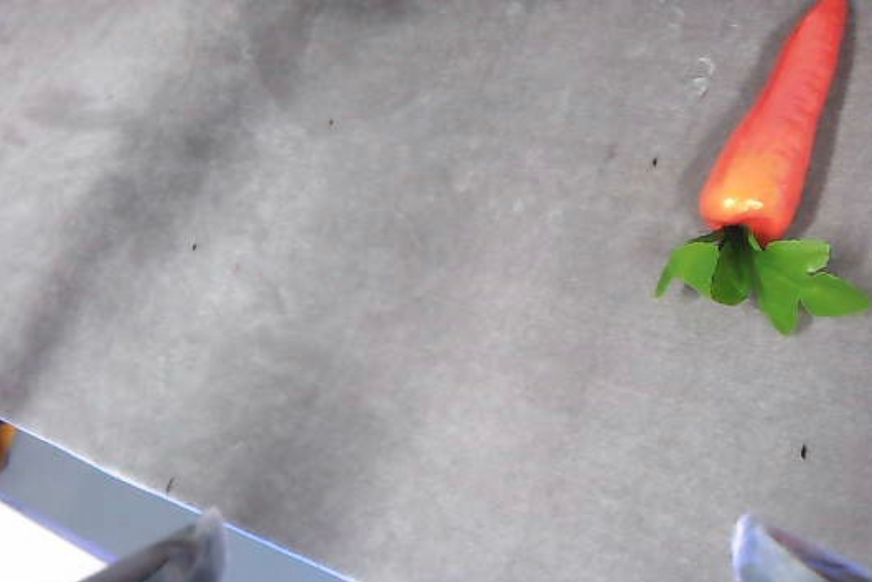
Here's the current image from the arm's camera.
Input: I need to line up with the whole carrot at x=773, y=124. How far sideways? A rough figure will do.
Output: right by 5in
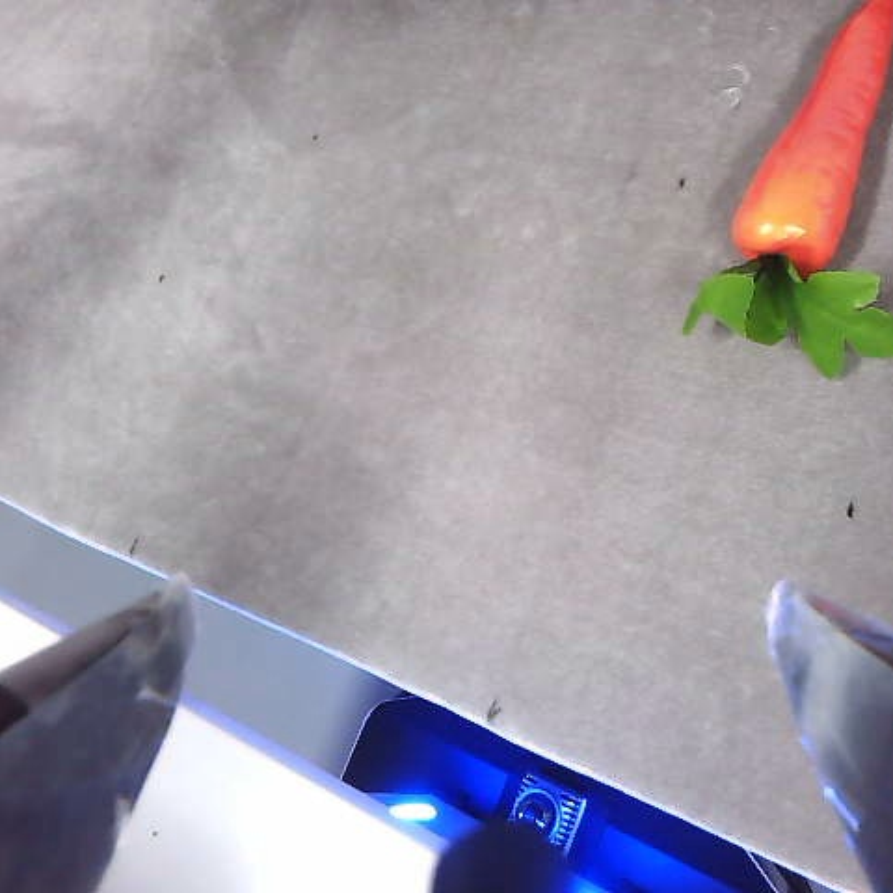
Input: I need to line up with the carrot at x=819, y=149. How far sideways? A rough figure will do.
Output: right by 5in
